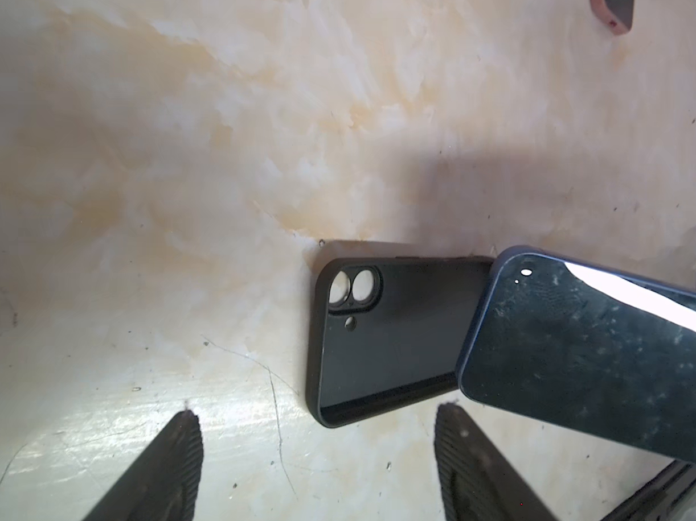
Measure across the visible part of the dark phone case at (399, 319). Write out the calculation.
Physical span ≈ 7.7 cm
Edge pixels: (399, 257), (399, 406)
Apparent span = 406 - 257 = 149 px
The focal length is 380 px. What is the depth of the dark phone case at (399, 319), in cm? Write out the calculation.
Depth = focal length * physical span / apparent span = 380 * 7.7 / 149 = 19.6 cm
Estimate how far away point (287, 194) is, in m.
0.172
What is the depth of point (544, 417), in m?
0.169
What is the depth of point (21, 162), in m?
0.119
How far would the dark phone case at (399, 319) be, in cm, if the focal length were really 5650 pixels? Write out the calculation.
Depth = focal length * physical span / apparent span = 5650 * 7.7 / 149 = 292.0 cm
